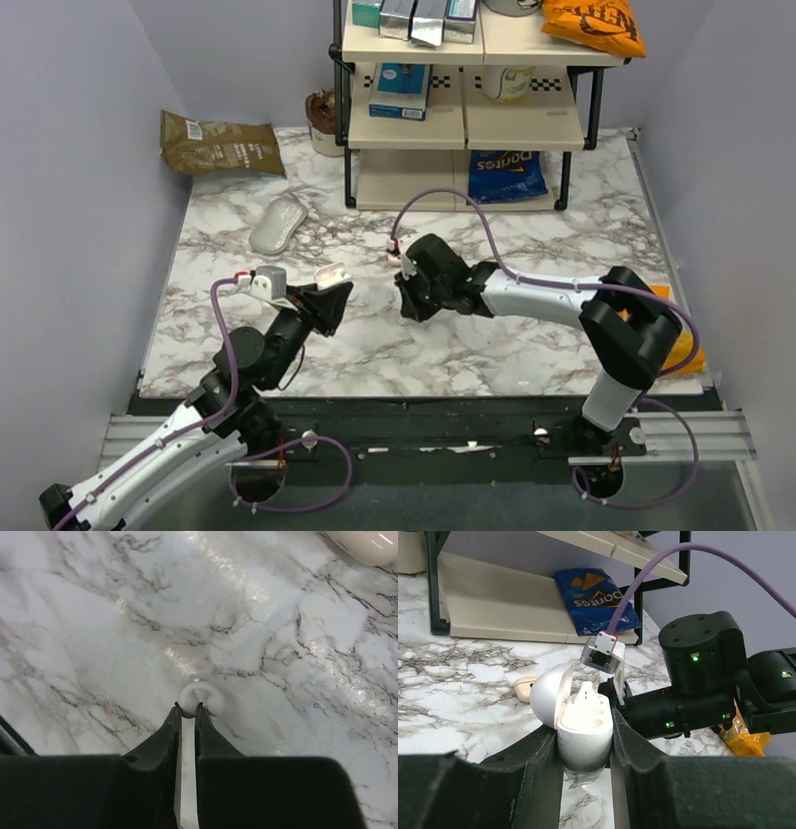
Q: What depth would a depth sensor at the camera report for the earbud at column 190, row 695 (centimeters)? Return JSON.
A: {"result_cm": 18.2}
Q: By how much does the camera's distance to the spot at column 51, row 738 exceed its distance to the spot at column 147, row 545 (centimeters)? Return JSON.
A: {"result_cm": 5.4}
Q: Say which is more distant from the camera: the spot at column 124, row 602 or the spot at column 373, row 576. Return JSON.
A: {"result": "spot at column 124, row 602"}
Q: Could you estimate how far the spot at column 278, row 637 is from the camera (centimeters)? Return JSON.
A: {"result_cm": 16.2}
Q: Need depth of the spot at column 278, row 648 from the camera. Give it in centimeters. Return JSON.
A: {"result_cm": 16.3}
Q: For this image, determine the depth of the spot at column 209, row 739. Give it in centimeters. Return JSON.
A: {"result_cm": 9.4}
